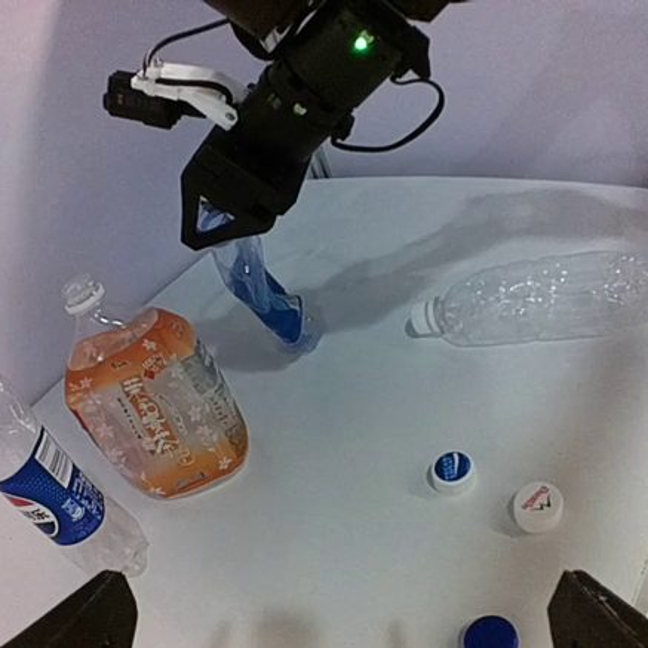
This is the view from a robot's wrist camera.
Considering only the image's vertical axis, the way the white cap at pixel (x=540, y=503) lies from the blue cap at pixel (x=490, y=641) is up.
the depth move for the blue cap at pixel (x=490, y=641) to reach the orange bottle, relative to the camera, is farther
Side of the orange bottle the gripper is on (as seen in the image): right
